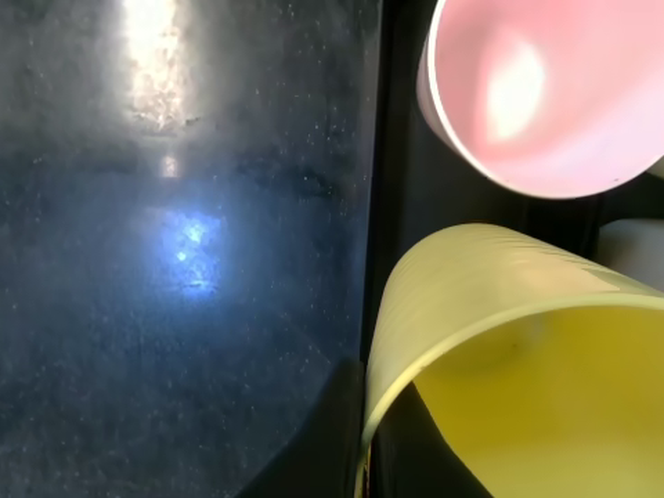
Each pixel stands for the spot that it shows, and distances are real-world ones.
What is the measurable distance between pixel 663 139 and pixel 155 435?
255mm

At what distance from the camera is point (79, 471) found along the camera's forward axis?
0.242m

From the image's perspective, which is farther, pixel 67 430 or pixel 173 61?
pixel 67 430

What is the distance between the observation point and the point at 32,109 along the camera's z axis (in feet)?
0.650

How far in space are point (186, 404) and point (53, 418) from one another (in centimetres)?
6.8

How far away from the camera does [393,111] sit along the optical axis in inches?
7.92

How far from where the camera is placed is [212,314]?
224mm

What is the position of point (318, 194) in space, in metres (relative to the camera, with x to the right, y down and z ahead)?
(-0.006, -0.026, 0.212)

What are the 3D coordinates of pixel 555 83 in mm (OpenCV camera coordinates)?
(90, -66, 176)

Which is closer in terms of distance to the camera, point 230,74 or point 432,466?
point 432,466

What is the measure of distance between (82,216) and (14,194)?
0.100ft

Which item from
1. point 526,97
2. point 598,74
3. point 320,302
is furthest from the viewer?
point 320,302

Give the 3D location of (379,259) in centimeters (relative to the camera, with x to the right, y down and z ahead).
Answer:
(2.4, 0.5, 21.9)

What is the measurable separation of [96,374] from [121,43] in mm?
158

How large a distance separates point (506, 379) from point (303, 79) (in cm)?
15.0

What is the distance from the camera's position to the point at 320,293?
8.83 inches

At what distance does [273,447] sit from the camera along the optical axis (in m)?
0.244

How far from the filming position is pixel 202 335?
0.226 metres

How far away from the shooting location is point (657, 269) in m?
0.152

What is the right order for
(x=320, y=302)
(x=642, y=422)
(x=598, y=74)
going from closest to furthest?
1. (x=642, y=422)
2. (x=598, y=74)
3. (x=320, y=302)

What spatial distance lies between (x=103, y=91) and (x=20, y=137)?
43 millimetres

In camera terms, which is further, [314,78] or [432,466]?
[314,78]

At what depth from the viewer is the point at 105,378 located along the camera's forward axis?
230 mm
